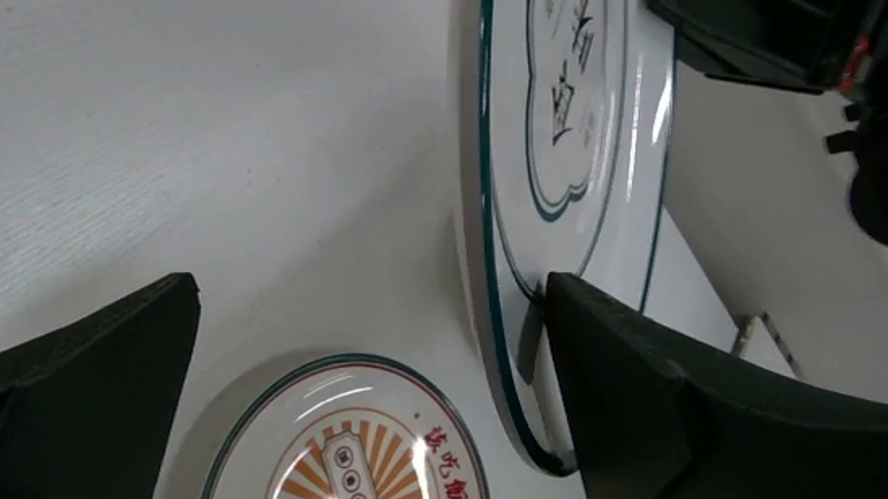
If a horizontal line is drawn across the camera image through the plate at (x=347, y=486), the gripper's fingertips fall above it.
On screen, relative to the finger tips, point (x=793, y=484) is lower.
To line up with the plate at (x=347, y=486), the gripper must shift left.
